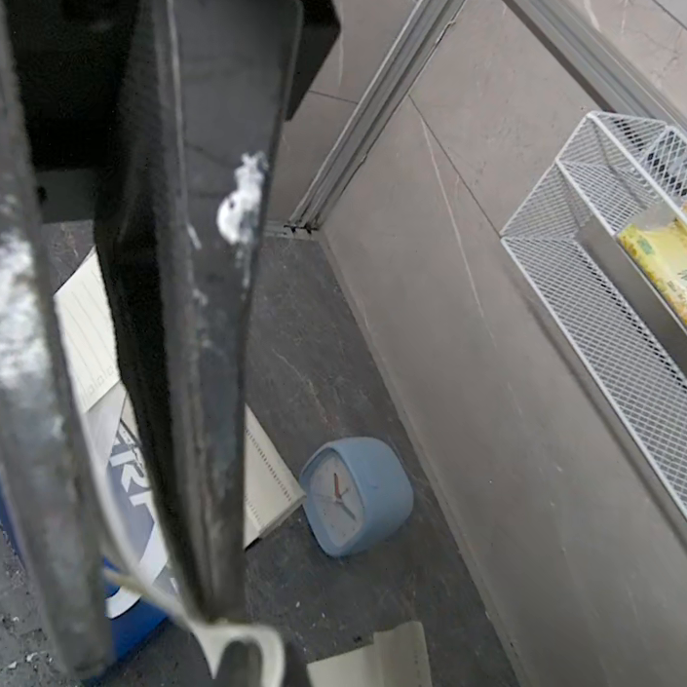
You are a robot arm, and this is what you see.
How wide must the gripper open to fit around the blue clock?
10.5 cm or so.
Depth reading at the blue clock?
Depth: 60.4 cm.
